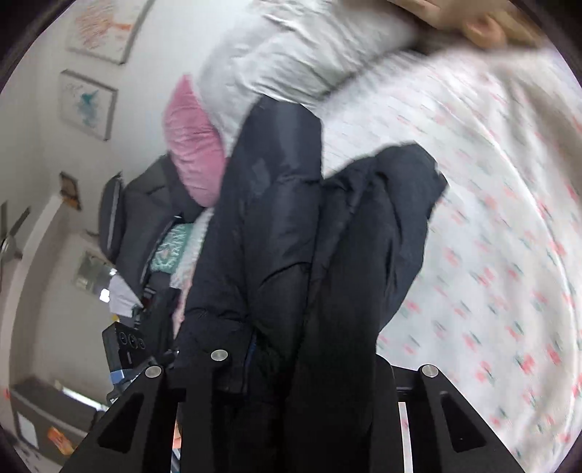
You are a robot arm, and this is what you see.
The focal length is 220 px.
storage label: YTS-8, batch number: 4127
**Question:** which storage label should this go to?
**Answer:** YTS-8

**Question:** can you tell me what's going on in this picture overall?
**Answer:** it's a tilted view of a bedroom, with a piece of dark fabric held up in front of the camera. behind it is a bed with a white, floral-patterned cover, and there are pillows and framed pictures toward the upper left. black gripper parts with small bolts show along the bottom.

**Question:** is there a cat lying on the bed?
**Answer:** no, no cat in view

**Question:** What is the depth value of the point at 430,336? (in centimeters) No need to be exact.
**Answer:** 14 cm.

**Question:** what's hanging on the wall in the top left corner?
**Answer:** framed pictures

